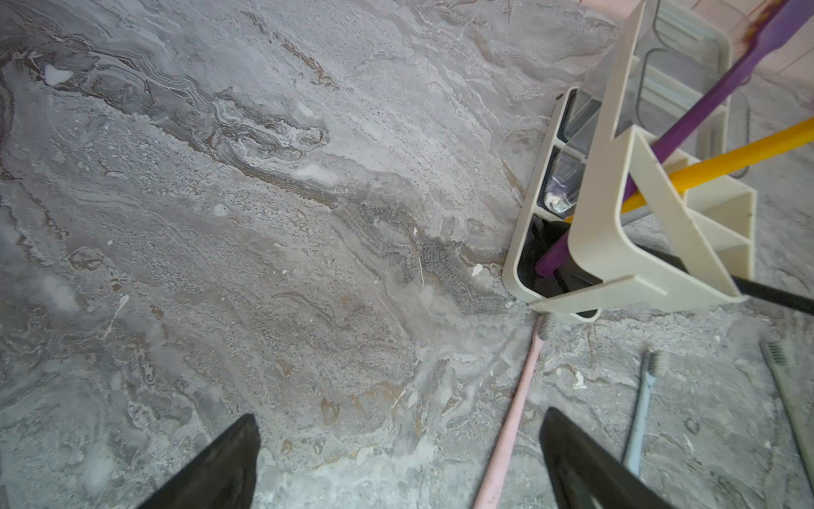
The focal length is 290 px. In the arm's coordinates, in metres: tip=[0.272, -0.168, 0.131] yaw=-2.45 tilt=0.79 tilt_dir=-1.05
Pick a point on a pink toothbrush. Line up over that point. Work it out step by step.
Pink toothbrush: pixel (514, 422)
Spot straight below the gripper: (372, 386)
Offset right in the picture ≈ 0.105 m
Offset up in the picture ≈ -0.025 m
Picture right, in the arm's axes = (cos(yaw), sin(yaw)) = (cos(-2.45), sin(-2.45)) = (-0.770, -0.638)
Picture up, in the arm's axes = (-sin(yaw), cos(yaw)) = (0.638, -0.770)
Move = offset right * picture right + offset up * picture up = 0.105 * (-0.770, -0.638) + (-0.025) * (0.638, -0.770) = (-0.097, -0.048) m
Goal = tip + move = (0.272, -0.168) + (-0.097, -0.048) = (0.175, -0.216) m
Length of the move = sqrt((-0.097)^2 + (-0.048)^2) = 0.108 m
Already lined up (within 0.02 m)? 0.108 >= 0.02, so no
